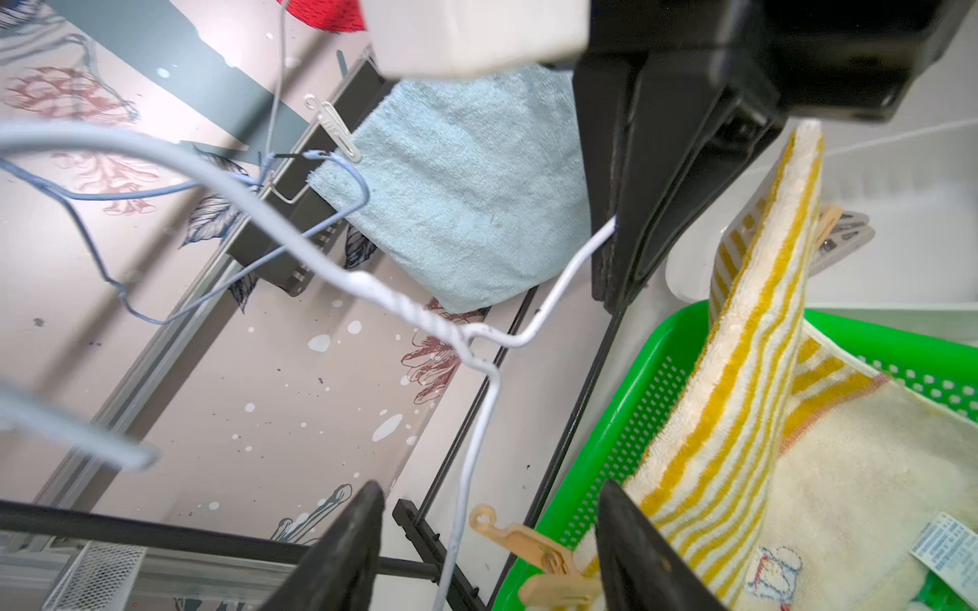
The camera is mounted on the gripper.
Question: fingers to the teal towel @ (470, 166) how far
Use cm.
Answer: 37.4

Question: Left or right of the gripper: the green perforated plastic tray @ (636, 408)?
Answer: right

